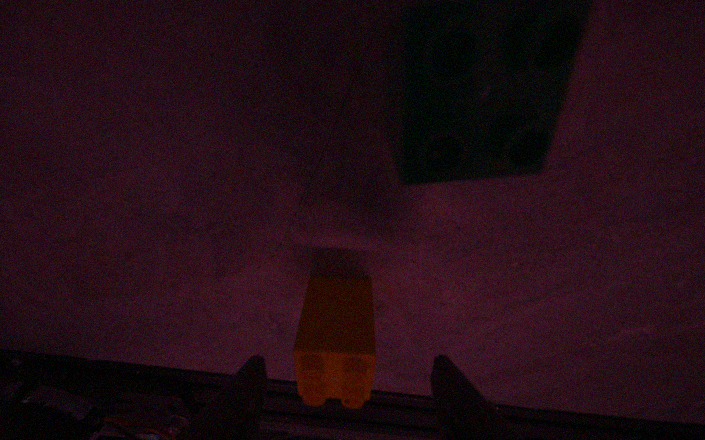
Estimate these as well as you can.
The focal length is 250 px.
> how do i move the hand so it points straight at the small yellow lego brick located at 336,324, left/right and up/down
0.5 centimeters to the left, 0.8 centimeters up.
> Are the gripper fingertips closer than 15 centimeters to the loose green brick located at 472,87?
Yep.
